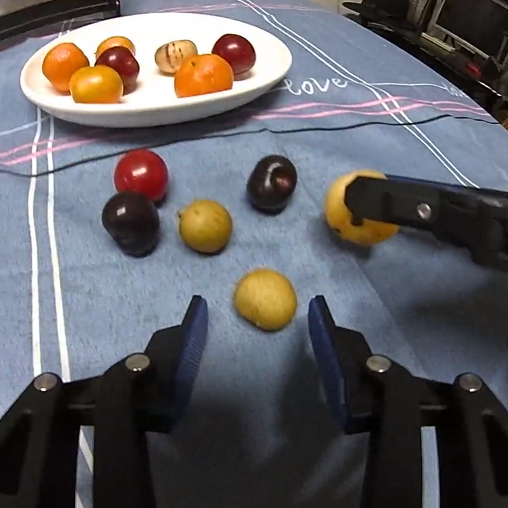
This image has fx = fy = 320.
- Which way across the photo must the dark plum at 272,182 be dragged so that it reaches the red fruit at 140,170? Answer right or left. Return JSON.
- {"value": "left"}
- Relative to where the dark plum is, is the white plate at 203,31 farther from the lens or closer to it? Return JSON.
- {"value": "farther"}
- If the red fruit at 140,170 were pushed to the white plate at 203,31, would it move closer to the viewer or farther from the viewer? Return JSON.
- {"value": "farther"}
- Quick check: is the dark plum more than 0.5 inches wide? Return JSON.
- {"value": true}
